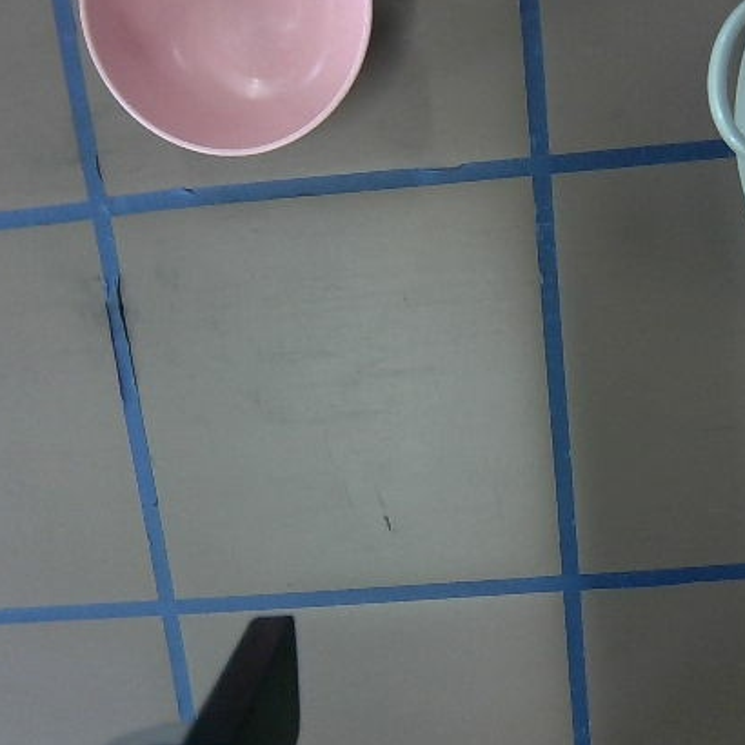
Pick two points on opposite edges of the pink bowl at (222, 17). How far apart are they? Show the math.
True span ≈ 13.4 cm
Edges: (80, 23), (371, 23)
Apparent span = 371 - 80 = 291 px
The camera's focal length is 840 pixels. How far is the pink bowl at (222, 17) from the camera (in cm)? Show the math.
Depth = focal length × true span / apparent span = 840 × 13.4 / 291 = 38.7 cm
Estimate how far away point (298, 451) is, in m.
0.476
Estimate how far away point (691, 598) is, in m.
0.481
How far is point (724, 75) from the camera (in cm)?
31.6
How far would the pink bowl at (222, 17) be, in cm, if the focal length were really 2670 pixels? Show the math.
Depth = focal length × true span / apparent span = 2670 × 13.4 / 291 = 122.9 cm
